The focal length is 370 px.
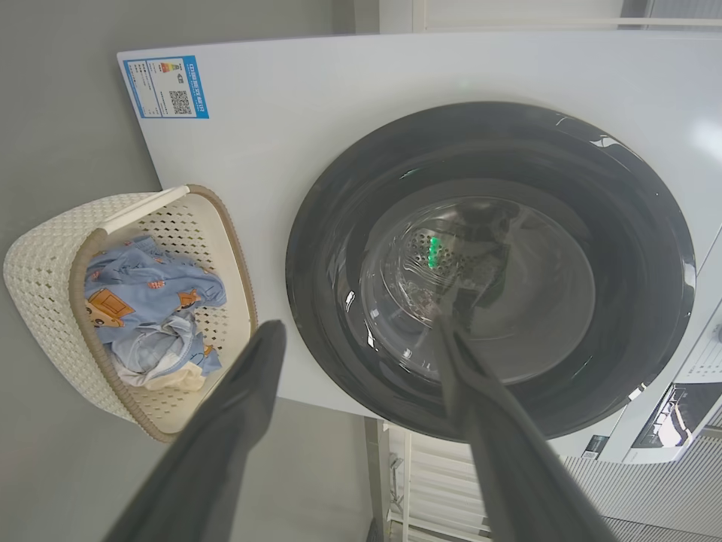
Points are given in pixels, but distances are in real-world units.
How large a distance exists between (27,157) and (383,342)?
0.44 m

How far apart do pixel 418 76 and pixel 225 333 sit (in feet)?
1.33

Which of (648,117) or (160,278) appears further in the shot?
(160,278)

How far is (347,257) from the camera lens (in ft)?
1.41

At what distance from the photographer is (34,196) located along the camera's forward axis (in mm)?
351

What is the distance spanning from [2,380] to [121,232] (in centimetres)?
18.0

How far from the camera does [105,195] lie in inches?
16.24

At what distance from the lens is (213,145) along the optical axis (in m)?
0.41

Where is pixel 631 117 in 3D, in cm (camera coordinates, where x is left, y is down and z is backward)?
(-22.4, -12.7, -29.2)

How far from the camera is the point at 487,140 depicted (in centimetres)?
31.6

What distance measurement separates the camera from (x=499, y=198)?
1.219 ft

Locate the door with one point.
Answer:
(489, 272)

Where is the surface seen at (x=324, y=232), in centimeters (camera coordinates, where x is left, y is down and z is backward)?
(4.0, -4.2, -41.0)

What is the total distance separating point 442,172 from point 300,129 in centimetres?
14.9

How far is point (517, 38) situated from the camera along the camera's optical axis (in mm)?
285

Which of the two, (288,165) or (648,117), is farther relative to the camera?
(288,165)

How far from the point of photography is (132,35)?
39.7 cm
